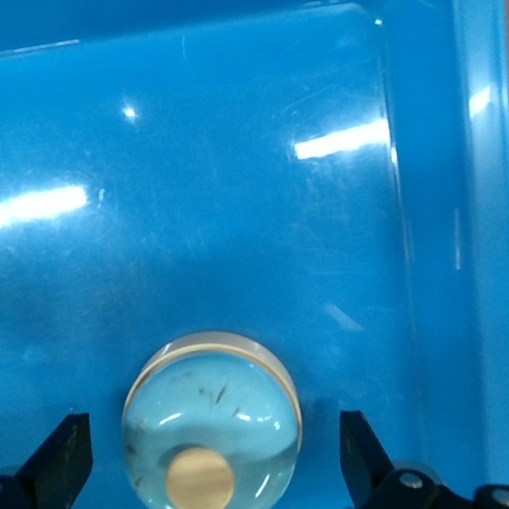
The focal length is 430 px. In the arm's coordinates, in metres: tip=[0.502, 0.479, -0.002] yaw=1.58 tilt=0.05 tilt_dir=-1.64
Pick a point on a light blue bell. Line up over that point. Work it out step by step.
Light blue bell: pixel (218, 396)
Where the gripper would land: (214, 419)
Gap right in the picture: about 0.005 m
Gap up in the picture: about 0.023 m
Picture right, in the arm's axes = (cos(yaw), sin(yaw)) = (cos(1.58), sin(1.58)) = (-0.009, 1.000)
Picture up, in the arm's axes = (-sin(yaw), cos(yaw)) = (-1.000, -0.009)
Move = gap right * picture right + gap up * picture up = 0.005 * (-0.009, 1.000) + 0.023 * (-1.000, -0.009) = (-0.023, 0.005) m
New position = tip + move = (0.502, 0.479) + (-0.023, 0.005) = (0.479, 0.484) m
Length of the move = sqrt((-0.023)^2 + 0.005^2) = 0.024 m
Lined up before moving (within 0.02 m)? 0.024 >= 0.02, so no
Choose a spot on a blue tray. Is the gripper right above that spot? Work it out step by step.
Blue tray: pixel (487, 219)
Where the gripper would land: (214, 419)
Gap right in the picture: about 0.084 m
Gap up in the picture: about 0.075 m
Picture right, in the arm's axes = (cos(yaw), sin(yaw)) = (cos(1.58), sin(1.58)) = (-0.009, 1.000)
Picture up, in the arm's axes = (-sin(yaw), cos(yaw)) = (-1.000, -0.009)
Move = gap right * picture right + gap up * picture up = 0.084 * (-0.009, 1.000) + 0.075 * (-1.000, -0.009) = (-0.076, 0.083) m
New position = tip + move = (0.502, 0.479) + (-0.076, 0.083) = (0.426, 0.562) m
Length of the move = sqrt((-0.076)^2 + 0.083^2) = 0.113 m
Lined up (within 0.02 m)? 0.113 >= 0.02, so no
